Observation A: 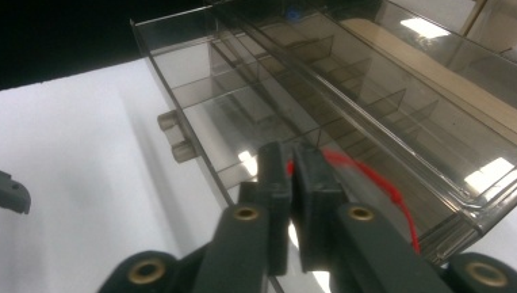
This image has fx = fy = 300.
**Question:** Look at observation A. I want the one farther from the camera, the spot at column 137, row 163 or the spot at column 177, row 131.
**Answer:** The spot at column 137, row 163

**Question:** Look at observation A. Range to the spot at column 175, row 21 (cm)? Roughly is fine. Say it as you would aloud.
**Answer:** Twenty-three centimetres

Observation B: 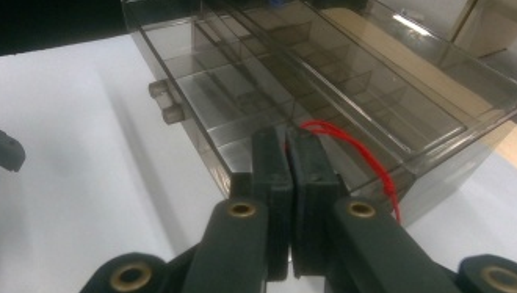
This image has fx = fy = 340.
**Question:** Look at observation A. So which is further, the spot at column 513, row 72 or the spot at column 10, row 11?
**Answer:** The spot at column 10, row 11

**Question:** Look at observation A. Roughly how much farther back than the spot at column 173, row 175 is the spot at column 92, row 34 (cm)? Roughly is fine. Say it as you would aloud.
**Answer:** Forty-five centimetres

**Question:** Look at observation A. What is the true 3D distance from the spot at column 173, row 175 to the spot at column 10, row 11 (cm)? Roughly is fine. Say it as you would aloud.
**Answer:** Sixty-three centimetres

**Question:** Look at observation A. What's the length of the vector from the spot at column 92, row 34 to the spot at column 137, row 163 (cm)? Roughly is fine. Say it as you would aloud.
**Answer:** Sixty centimetres

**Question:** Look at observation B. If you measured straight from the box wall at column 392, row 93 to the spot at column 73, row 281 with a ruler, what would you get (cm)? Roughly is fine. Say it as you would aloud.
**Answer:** Twenty-six centimetres

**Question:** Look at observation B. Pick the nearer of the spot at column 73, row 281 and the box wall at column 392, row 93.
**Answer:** The spot at column 73, row 281

